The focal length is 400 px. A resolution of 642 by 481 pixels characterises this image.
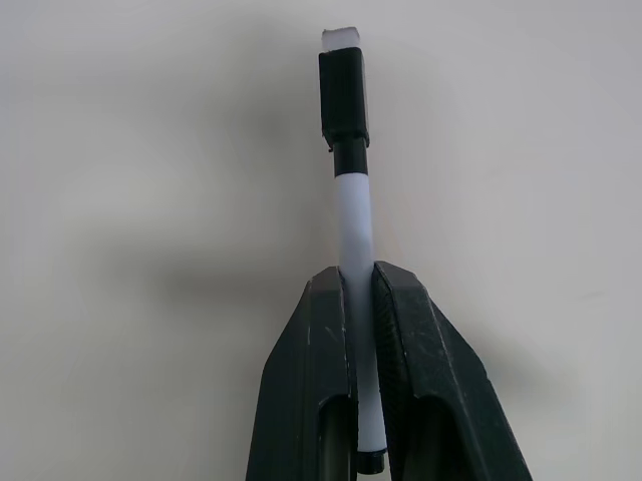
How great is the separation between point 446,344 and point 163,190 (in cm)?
8.0

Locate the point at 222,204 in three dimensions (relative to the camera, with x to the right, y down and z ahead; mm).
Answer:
(-26, -10, 103)

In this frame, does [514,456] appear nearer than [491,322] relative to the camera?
Yes

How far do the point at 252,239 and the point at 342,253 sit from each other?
2.4 cm

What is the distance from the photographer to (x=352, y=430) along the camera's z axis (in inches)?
2.44

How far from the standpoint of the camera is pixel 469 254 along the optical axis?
0.106 meters

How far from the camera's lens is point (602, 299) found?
0.109 metres

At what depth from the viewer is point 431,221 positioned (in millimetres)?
106

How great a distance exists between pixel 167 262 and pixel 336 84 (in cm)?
6.0

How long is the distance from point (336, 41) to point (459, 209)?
0.054 m

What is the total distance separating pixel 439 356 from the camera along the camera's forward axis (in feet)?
0.207

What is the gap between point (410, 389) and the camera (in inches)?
2.32

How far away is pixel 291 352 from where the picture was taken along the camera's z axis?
2.61 inches

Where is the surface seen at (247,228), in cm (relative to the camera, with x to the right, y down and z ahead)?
(-1.9, -0.3, 10.1)

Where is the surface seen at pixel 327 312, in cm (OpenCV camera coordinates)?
(0.1, 1.3, 7.2)

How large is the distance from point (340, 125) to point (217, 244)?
0.138ft

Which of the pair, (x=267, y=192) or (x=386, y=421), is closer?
(x=386, y=421)

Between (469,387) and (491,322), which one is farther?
(491,322)

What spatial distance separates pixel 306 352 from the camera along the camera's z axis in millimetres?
65

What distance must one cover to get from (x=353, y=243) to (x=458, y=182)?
0.137 ft

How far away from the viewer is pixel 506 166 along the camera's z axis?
119mm
